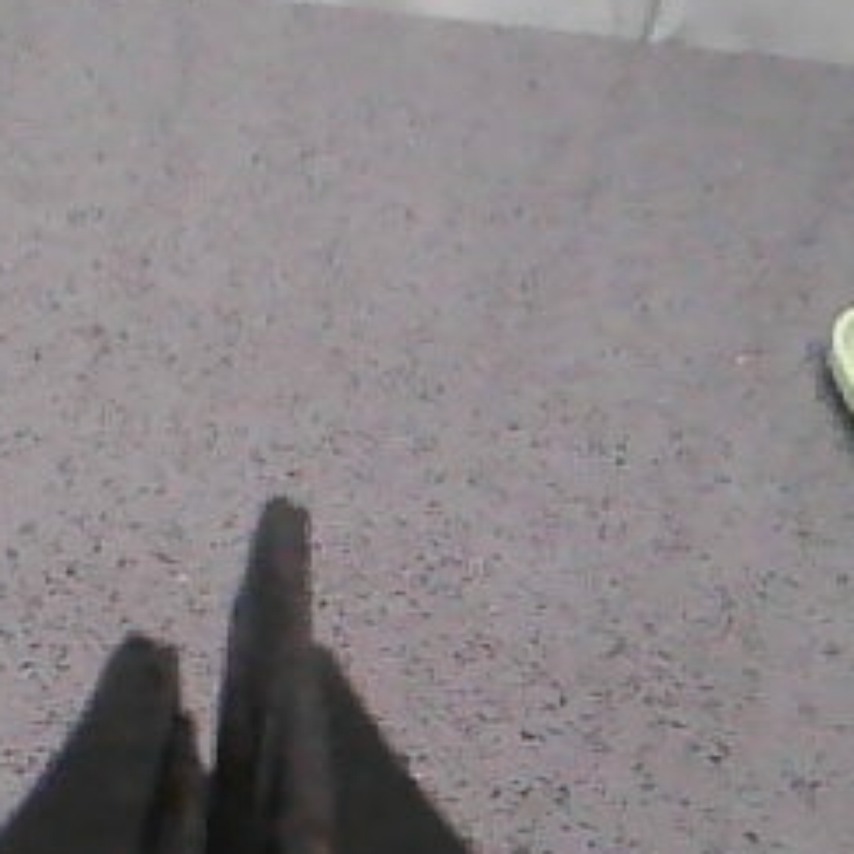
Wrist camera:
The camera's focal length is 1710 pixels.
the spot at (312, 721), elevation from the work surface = 8.6 inches
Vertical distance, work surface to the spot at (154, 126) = 0.0 inches
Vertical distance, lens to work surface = 11.6 inches
